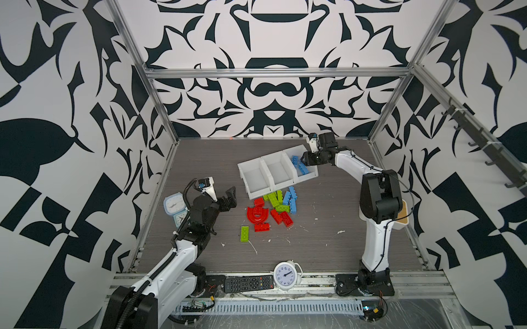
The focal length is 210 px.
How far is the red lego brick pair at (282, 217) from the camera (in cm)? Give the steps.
Edge pixels: (273, 208), (291, 226)
Physical size ≈ 10.8 cm
Size in the image = √((291 - 273)² + (226 - 208)²) = 25 px
Distance = focal length × physical size / size in the image = 210 × 10.8 / 25 = 90.7 cm
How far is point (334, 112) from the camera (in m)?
1.168
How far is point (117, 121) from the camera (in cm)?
80.2
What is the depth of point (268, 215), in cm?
93.2
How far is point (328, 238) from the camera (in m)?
0.872
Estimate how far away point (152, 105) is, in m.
1.065
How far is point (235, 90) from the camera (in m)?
1.043
